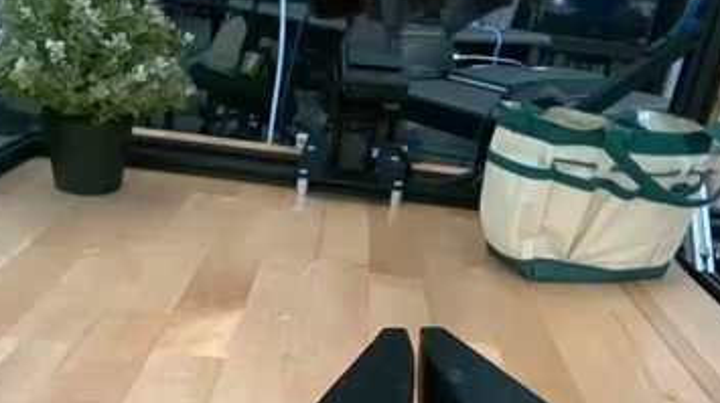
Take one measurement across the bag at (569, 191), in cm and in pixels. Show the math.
Actual span ≈ 21.0 cm
Opposite edges: (482, 185), (707, 203)
Apparent span = √((707 - 482)² + (203 - 185)²) = 226 px
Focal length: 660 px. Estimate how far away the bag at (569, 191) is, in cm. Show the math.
Distance = focal length × actual span / apparent span = 660 × 21.0 / 226 = 61.3 cm
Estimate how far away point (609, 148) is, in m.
0.55
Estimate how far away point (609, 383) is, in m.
0.47
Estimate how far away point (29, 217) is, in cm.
59.9
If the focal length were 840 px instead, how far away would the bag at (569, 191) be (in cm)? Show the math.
Distance = focal length × actual span / apparent span = 840 × 21.0 / 226 = 78.1 cm
